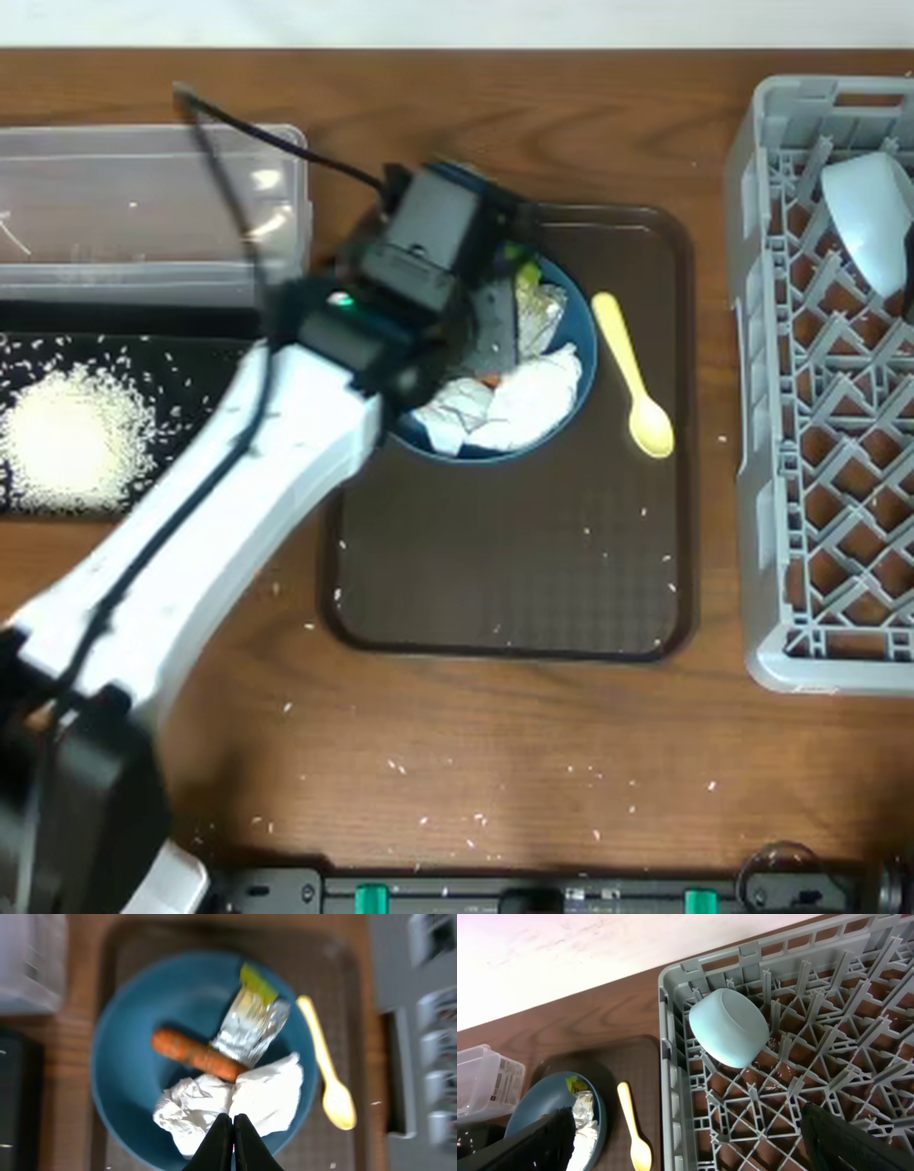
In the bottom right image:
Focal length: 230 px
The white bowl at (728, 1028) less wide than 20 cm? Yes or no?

Yes

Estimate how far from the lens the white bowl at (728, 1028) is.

29.9 cm

